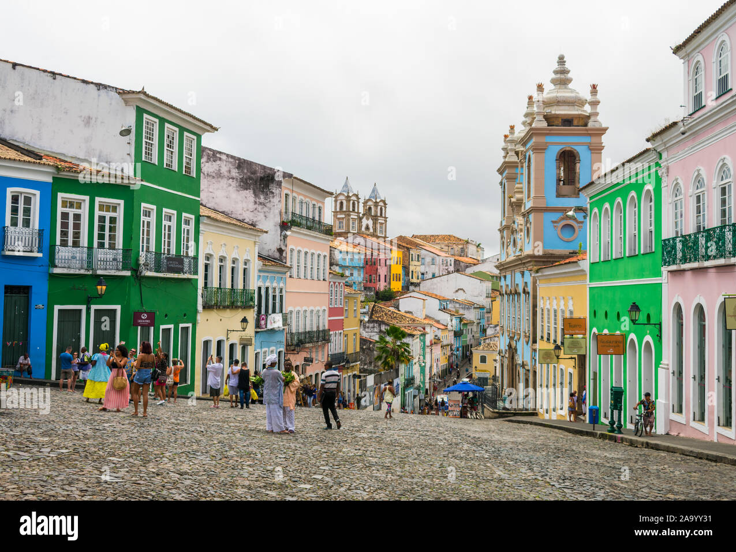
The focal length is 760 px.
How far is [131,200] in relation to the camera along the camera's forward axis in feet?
85.1

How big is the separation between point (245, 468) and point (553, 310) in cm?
2935

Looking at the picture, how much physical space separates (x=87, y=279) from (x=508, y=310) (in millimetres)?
34489

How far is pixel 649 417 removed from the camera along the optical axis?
19707 mm

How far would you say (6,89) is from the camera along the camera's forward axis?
85.9 feet

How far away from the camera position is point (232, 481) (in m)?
9.83

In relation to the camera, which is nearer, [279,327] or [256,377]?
[256,377]

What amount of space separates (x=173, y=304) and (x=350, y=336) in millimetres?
28662

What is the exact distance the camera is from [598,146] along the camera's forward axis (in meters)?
42.2

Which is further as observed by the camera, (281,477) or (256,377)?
(256,377)

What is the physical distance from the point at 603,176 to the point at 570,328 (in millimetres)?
5663

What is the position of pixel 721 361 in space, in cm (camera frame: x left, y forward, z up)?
(-832, 1802, -202)

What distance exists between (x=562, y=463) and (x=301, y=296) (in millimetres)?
32023

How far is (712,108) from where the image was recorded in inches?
713

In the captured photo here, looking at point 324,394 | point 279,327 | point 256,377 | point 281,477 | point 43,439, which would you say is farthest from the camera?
point 279,327

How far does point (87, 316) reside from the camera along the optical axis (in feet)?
81.8

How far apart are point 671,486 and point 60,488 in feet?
27.3

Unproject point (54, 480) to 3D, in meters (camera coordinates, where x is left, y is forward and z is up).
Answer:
(3.76, 9.15, -2.45)

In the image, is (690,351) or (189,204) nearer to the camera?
(690,351)

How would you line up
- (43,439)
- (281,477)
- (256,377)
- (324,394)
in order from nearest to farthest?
(281,477), (43,439), (324,394), (256,377)

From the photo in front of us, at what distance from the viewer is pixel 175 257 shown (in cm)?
2809

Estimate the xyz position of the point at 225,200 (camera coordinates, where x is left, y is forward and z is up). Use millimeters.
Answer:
(7387, 39731, 3949)

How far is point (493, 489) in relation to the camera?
10.3 meters
